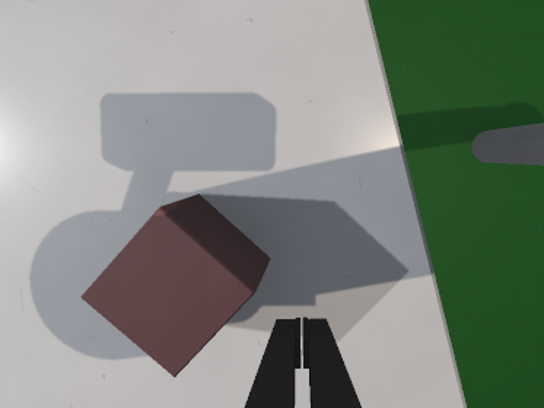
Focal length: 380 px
The block — how much sideways and how much up or down to line up?
(A) left by 0.04 m and up by 0.01 m
(B) right by 0.04 m and up by 0.01 m
A
How far past the fingertips, in the pointing direction, is the point at (382, 324)?
(A) 0.05 m
(B) 0.26 m
(C) 0.12 m
A
depth from camera for the block
(A) 0.06 m
(B) 0.13 m
B
Give the end-effector-frame move to the point at (245, 48), all three parts.
(A) right by 0.02 m, down by 0.11 m and forward by 0.06 m
(B) left by 0.02 m, down by 0.11 m and forward by 0.06 m
(C) right by 0.02 m, up by 0.11 m and forward by 0.06 m
(D) left by 0.02 m, up by 0.11 m and forward by 0.06 m
D
Gripper needs to go left or right to reach the point at (382, 324)?
(A) right
(B) left
A
